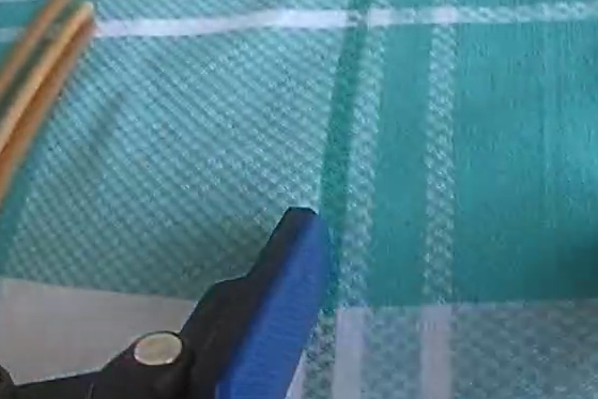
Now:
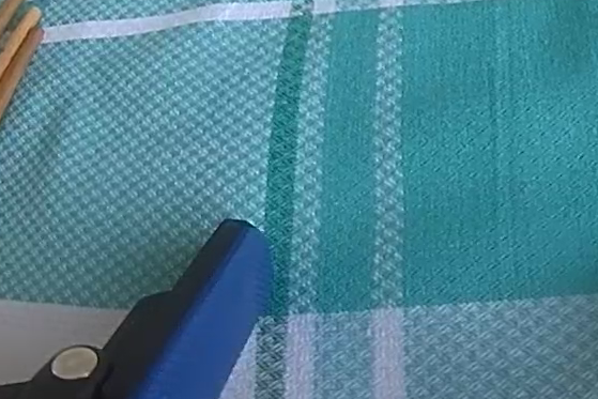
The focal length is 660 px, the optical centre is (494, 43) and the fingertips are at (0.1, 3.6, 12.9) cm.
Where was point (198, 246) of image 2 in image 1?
[258, 236]
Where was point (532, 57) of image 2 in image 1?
[578, 75]
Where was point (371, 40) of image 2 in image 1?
[425, 52]
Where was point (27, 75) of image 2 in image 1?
[78, 67]
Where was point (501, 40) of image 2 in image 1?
[548, 58]
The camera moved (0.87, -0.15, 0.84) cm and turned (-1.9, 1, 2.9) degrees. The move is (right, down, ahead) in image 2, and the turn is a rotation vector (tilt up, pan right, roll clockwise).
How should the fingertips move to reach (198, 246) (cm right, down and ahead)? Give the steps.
In image 1: (258, 236)
Lens distortion: too large to triangulate
Estimated depth ≈ 11.6 cm
Right of the camera ≈ -5.8 cm
Down from the camera ≈ 4.0 cm
From the fingertips = (right, down, depth) − fingertips = (-5.8, 4.0, 11.6) − (0.1, 3.6, 12.9) = (-5.9, 0.4, -1.3) cm
Between the fingers? no
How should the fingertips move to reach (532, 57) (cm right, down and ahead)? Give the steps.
In image 1: (578, 75)
Lens distortion: small
With the camera's turn undone = (578, 75) rotated by (1.9, -1, -2.9) degrees = (567, 49)
Shift in x = 567 − 532 = 35 px
Pixels from centre = 567 − 494 = 73 px
Depth = (focal length × move right − pixels from centre × move ahead) ÷ shift = (660 × 0.87 − 73 × 0.84) ÷ 35 = (574.2 − 61.32) ÷ 35 = 512.88 ÷ 35 = 14.7 cm
Right of the camera = (x − centre x) × depth ÷ focal length = (532 − 494) × 14.7 ÷ 660 = 0.8 cm
Down from the camera = (y − centre y) × depth ÷ focal length = (57 − 43) × 14.7 ÷ 660 = 0.3 cm
From the fingertips = (right, down, depth) − fingertips = (0.8, 0.3, 14.7) − (0.1, 3.6, 12.9) = (0.7, -3.3, 1.8) cm
Between the fingers? no
